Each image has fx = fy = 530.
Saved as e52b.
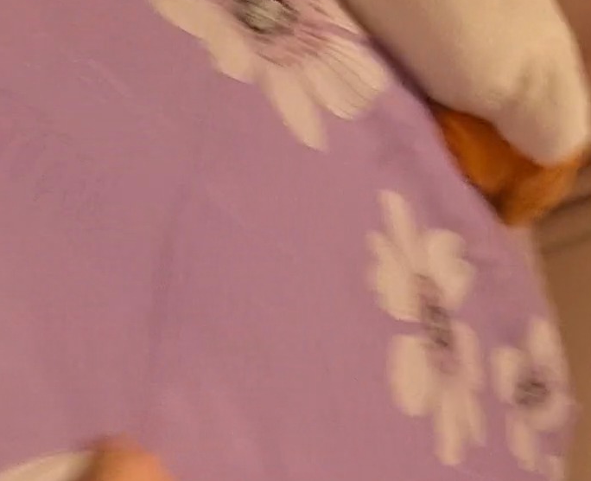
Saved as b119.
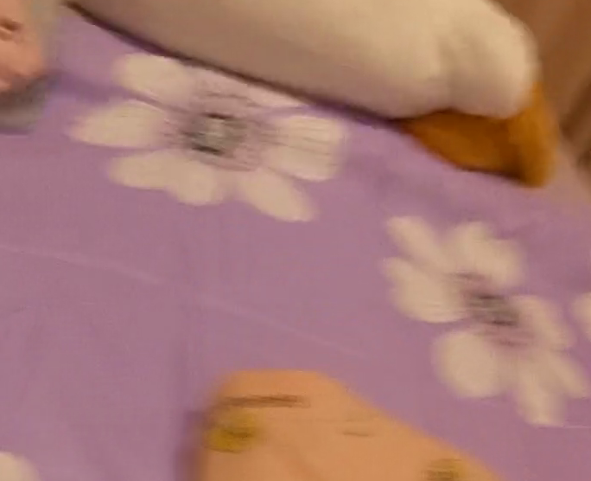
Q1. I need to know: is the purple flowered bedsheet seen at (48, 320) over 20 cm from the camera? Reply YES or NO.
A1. YES.

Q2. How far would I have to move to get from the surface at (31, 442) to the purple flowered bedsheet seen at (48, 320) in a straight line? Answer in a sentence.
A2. From the surface at (31, 442) to the purple flowered bedsheet seen at (48, 320) it is 7.7 cm.

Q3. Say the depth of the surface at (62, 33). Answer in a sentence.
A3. Measured from the camera, the surface at (62, 33) is 49.4 cm away.

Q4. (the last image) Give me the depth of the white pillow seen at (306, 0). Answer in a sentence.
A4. The depth of the white pillow seen at (306, 0) is 47.5 cm.

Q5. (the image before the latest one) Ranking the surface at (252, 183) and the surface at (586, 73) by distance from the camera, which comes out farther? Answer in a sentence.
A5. Between the surface at (252, 183) and the surface at (586, 73), the more distant from the lens is the surface at (586, 73).

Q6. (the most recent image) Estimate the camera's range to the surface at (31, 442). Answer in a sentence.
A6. The z-distance from the camera to the surface at (31, 442) is 19.3 cm.

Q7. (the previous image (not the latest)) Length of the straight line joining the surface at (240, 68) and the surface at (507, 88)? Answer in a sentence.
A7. The surface at (240, 68) and the surface at (507, 88) sit about 26.9 cm from each other.

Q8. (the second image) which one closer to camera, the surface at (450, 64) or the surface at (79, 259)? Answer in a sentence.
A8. Of the surface at (450, 64) and the surface at (79, 259), nearest the camera position is the surface at (79, 259).

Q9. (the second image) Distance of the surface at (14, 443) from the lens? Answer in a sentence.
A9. The surface at (14, 443) appears at a camera distance of 18.8 cm.

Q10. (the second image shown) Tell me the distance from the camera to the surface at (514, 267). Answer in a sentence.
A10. The range from the camera to the surface at (514, 267) is 57.8 cm.

